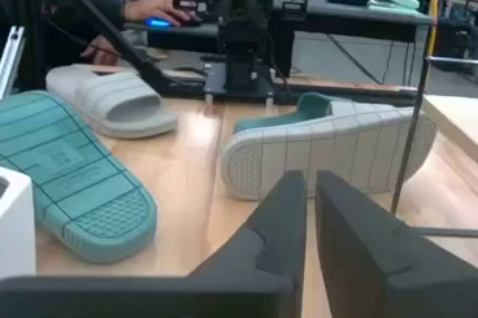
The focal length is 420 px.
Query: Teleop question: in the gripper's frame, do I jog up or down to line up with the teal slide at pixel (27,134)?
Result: Down
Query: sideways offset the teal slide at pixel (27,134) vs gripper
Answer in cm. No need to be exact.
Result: Left by 26 centimetres
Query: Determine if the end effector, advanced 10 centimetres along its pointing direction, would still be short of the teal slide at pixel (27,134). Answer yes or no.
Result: Yes
